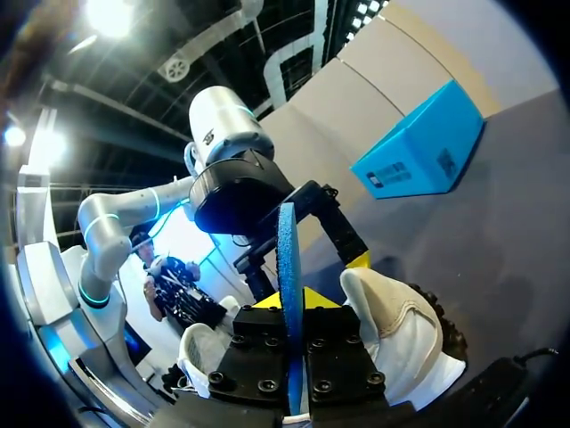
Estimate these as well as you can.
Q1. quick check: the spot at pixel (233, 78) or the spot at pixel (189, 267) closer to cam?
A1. I'd say the spot at pixel (189, 267).

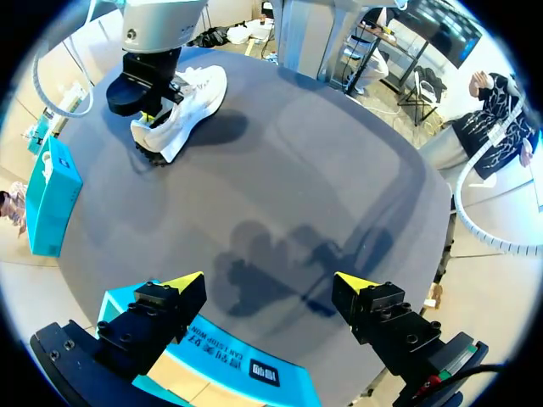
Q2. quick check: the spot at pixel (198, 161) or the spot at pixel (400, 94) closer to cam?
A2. I'd say the spot at pixel (198, 161).

